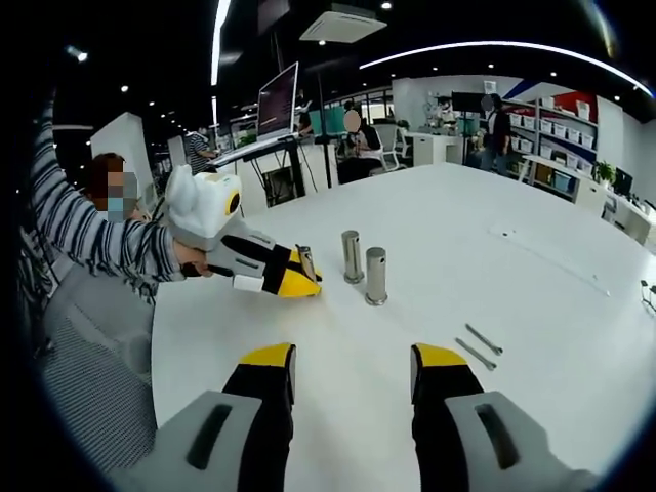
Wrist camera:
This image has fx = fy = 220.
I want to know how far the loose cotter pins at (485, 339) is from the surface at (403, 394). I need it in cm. Around 9.9 centimeters
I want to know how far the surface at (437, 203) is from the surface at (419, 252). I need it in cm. Around 22.3 centimeters
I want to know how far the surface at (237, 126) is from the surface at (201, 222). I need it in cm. Around 503.5 centimeters
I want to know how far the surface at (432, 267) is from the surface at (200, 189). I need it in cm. Around 28.8 centimeters
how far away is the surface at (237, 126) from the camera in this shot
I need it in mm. Around 3821 millimeters
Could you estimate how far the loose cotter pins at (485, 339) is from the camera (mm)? Around 167 millimeters
